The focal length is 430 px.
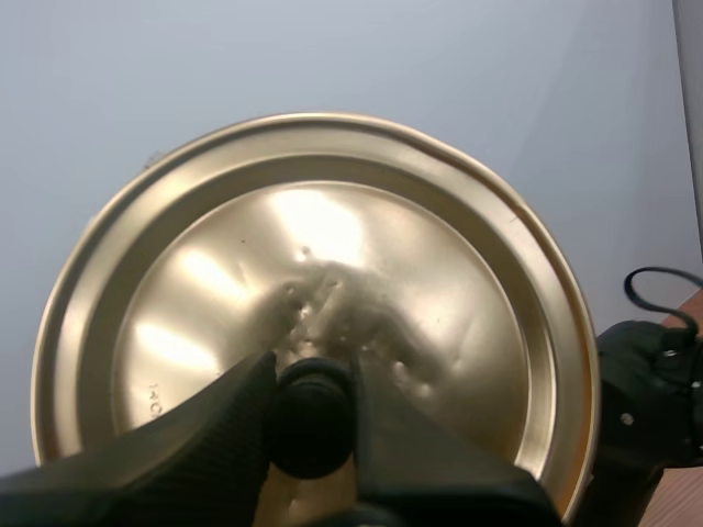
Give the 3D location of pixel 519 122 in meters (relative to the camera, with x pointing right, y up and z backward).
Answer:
(0.191, 0.168, -0.509)

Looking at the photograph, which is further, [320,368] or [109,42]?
[109,42]

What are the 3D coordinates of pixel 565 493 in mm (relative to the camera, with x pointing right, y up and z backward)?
(65, -73, -134)

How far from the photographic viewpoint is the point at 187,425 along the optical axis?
7.7 centimetres

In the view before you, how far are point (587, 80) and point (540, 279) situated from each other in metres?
0.520

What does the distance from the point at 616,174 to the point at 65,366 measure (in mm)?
672

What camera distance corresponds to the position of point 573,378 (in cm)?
13.6

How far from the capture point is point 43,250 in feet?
1.112

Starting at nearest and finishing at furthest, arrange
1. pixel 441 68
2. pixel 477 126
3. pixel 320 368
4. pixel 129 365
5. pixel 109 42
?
pixel 320 368, pixel 129 365, pixel 109 42, pixel 441 68, pixel 477 126

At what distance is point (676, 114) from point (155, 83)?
694 millimetres

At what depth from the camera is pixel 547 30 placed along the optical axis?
49.5 cm

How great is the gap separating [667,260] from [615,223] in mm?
158

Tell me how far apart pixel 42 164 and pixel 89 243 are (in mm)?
256

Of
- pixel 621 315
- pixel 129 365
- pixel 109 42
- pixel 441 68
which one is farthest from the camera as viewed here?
pixel 621 315

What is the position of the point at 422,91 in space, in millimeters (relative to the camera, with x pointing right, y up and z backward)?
(66, 179, -447)

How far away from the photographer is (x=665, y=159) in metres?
0.635

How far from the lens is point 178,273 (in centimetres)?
14.4

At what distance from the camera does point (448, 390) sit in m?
0.143

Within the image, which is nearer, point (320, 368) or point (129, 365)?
point (320, 368)

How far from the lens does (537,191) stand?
0.548m

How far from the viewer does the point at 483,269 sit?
14.5cm

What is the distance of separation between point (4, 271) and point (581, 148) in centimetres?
63.6

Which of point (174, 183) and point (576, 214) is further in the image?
point (576, 214)
